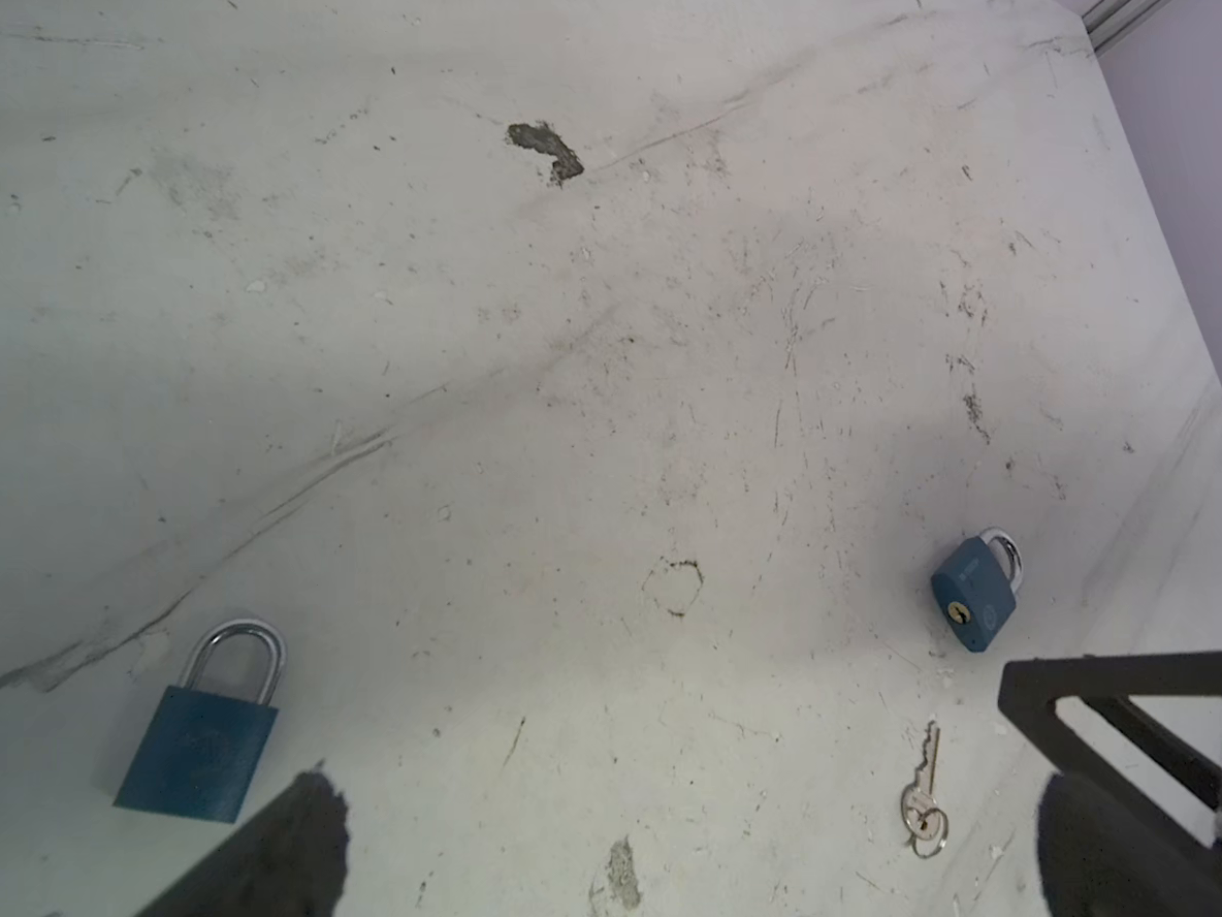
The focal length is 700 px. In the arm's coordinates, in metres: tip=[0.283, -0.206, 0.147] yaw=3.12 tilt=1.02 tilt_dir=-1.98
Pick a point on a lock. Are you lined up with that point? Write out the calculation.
Lock: pixel (204, 738)
Going straight down, the gripper lands at: (449, 802)
Error right in the image ≈ -0.060 m
Error up in the image ≈ 0.015 m
Image right, in the arm's axes = (cos(yaw), sin(yaw)) = (cos(3.12), sin(3.12)) = (-1.000, 0.022)
Image up, in the arm's axes = (-sin(yaw), cos(yaw)) = (-0.022, -1.000)
Move = error right × image right + error up × image up = -0.060 × (-1.000, 0.022) + 0.015 × (-0.022, -1.000) = (0.060, -0.016) m
Target = tip + move = (0.283, -0.206) + (0.060, -0.016) = (0.343, -0.222) m
Distance to move = √(0.060² + (-0.016)²) = 0.062 m
Lined up (within 0.02 m)? 0.062 ≥ 0.02, so no
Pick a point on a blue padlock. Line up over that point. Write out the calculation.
Blue padlock: pixel (975, 589)
Going straight down, the gripper lands at: (449, 802)
Error right in the image ≈ 0.217 m
Error up in the image ≈ 0.077 m
Image right, in the arm's axes = (cos(yaw), sin(yaw)) = (cos(3.12), sin(3.12)) = (-1.000, 0.022)
Image up, in the arm's axes = (-sin(yaw), cos(yaw)) = (-0.022, -1.000)
Move = error right × image right + error up × image up = 0.217 × (-1.000, 0.022) + 0.077 × (-0.022, -1.000) = (-0.219, -0.072) m
Target = tip + move = (0.283, -0.206) + (-0.219, -0.072) = (0.064, -0.278) m
Distance to move = √((-0.219)² + (-0.072)²) = 0.231 m
Lined up already (within 0.02 m)? 0.231 ≥ 0.02, so no
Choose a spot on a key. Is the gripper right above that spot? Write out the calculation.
Key: pixel (927, 821)
Going straight down, the gripper lands at: (449, 802)
Error right in the image ≈ 0.188 m
Error up in the image ≈ -0.010 m
Image right, in the arm's axes = (cos(yaw), sin(yaw)) = (cos(3.12), sin(3.12)) = (-1.000, 0.022)
Image up, in the arm's axes = (-sin(yaw), cos(yaw)) = (-0.022, -1.000)
Move = error right × image right + error up × image up = 0.188 × (-1.000, 0.022) + (-0.010) × (-0.022, -1.000) = (-0.188, 0.014) m
Target = tip + move = (0.283, -0.206) + (-0.188, 0.014) = (0.095, -0.192) m
Distance to move = √((-0.188)² + 0.014²) = 0.189 m
Lined up (within 0.02 m)? 0.189 ≥ 0.02, so no
